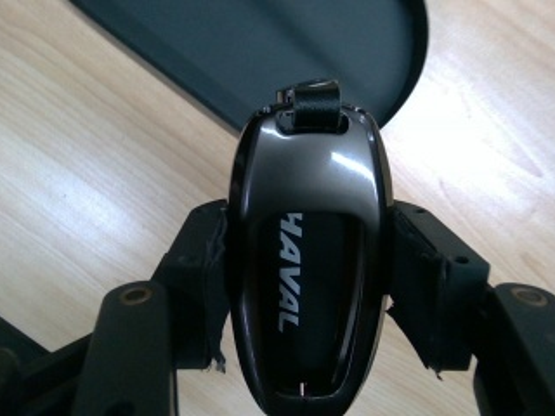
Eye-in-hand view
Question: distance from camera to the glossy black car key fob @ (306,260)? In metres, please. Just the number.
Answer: 0.090

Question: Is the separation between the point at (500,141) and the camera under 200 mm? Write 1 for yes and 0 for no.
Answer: 0

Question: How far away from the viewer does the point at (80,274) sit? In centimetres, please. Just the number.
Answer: 32.2

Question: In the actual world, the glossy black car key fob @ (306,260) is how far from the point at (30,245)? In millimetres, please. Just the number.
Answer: 318

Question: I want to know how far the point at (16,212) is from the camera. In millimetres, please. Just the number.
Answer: 314

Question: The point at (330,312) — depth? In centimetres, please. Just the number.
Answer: 9.4

